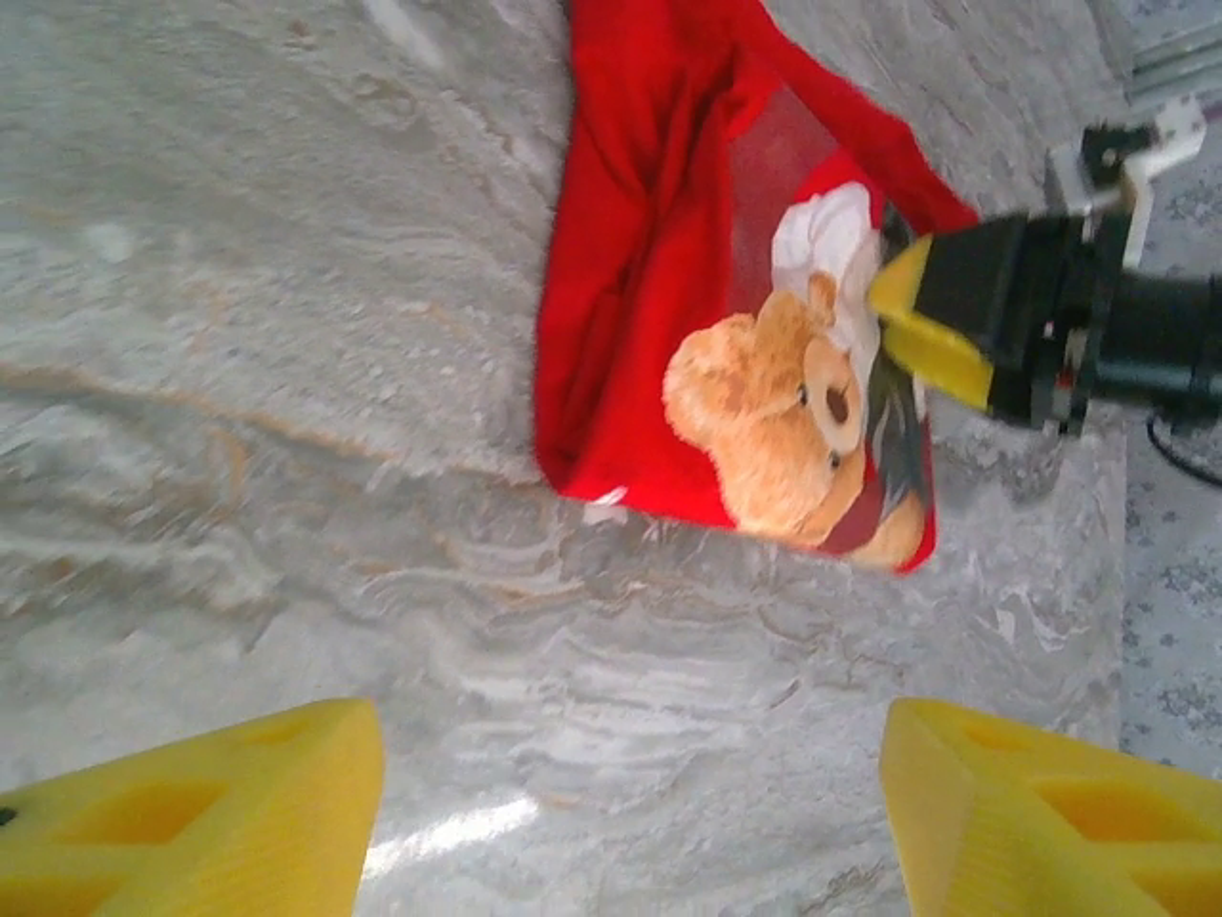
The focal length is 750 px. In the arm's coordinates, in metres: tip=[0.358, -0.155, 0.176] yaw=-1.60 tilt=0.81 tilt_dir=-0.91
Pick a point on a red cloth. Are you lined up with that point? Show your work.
Red cloth: pixel (676, 77)
Going straight down, the gripper lands at: (284, 595)
Gap right in the image ~ 0.132 m
Gap up in the image ~ 0.189 m
Image right, in the arm's axes = (cos(yaw), sin(yaw)) = (cos(-1.60), sin(-1.60)) = (-0.029, -1.000)
Image up, in the arm's axes = (-sin(yaw), cos(yaw)) = (1.000, -0.029)
Move = gap right * image right + gap up * image up = 0.132 * (-0.029, -1.000) + 0.189 * (1.000, -0.029) = (0.185, -0.137) m
Goal = tip + move = (0.358, -0.155) + (0.185, -0.137) = (0.543, -0.292) m
Distance to move = sqrt(0.185**2 + (-0.137)**2) = 0.230 m
Lined up (within 0.02 m)? 0.230 >= 0.02, so no
